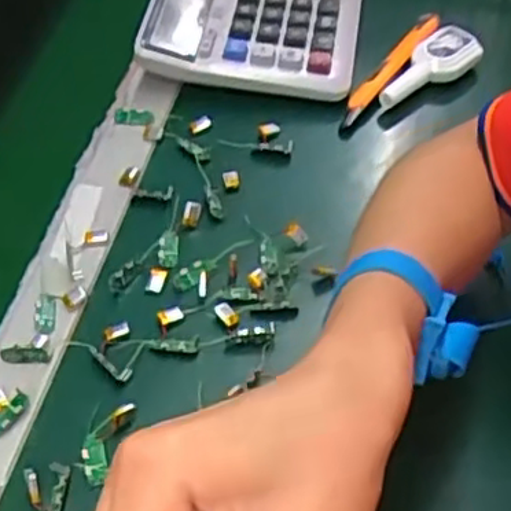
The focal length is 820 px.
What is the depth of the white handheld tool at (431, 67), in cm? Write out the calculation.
Edges: (380, 109), (475, 36)
Physical size parallel to the image plane ≈ 8.8 cm
Size in the image = √((475 − 380)² + (109 − 36)²) = 120 px
Depth = focal length × physical size ÷ size in the image = 820 × 8.8 ÷ 120 = 60.1 cm
